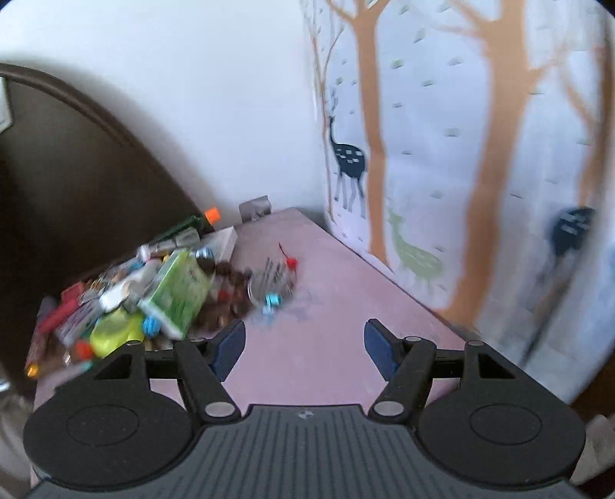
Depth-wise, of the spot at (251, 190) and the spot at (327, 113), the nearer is the spot at (327, 113).
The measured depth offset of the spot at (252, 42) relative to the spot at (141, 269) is 7.1 cm.
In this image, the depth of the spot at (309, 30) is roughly 28.3 cm.
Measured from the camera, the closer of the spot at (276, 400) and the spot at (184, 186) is the spot at (276, 400).
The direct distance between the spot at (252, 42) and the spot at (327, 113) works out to 19.3 cm.
